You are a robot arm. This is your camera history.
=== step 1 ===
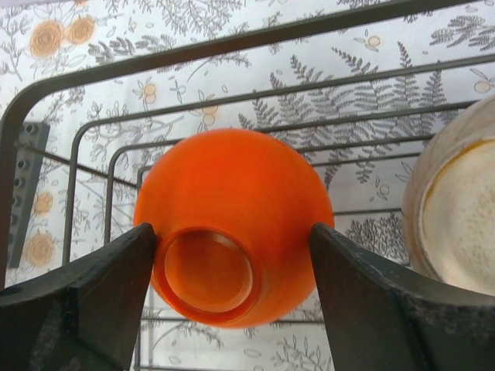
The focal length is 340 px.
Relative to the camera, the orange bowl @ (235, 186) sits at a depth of 0.149 m.
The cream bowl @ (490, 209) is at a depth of 0.109 m.
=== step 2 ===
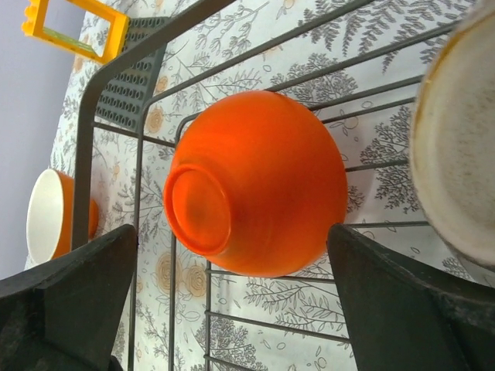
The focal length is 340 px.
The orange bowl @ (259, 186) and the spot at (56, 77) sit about 0.571 m from each other.
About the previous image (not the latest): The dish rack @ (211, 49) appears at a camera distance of 0.141 m.
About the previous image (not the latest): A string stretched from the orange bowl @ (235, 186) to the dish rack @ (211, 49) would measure 0.059 m.
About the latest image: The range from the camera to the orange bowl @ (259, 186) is 0.149 m.
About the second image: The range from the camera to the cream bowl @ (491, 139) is 0.076 m.
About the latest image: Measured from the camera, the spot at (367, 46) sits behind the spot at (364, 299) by 0.105 m.
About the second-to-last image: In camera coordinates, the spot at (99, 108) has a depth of 0.283 m.
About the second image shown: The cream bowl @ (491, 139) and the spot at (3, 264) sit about 0.744 m from each other.
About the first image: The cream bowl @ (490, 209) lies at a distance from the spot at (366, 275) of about 0.053 m.
